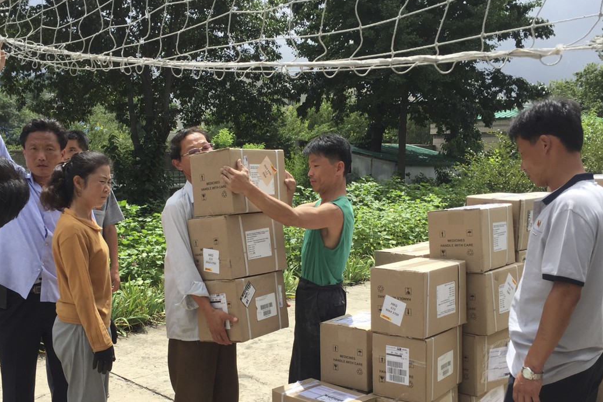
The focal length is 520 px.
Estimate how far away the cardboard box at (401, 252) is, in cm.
285.0
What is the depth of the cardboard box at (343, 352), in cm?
243.4
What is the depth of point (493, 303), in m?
2.486
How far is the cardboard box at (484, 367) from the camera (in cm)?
252.7
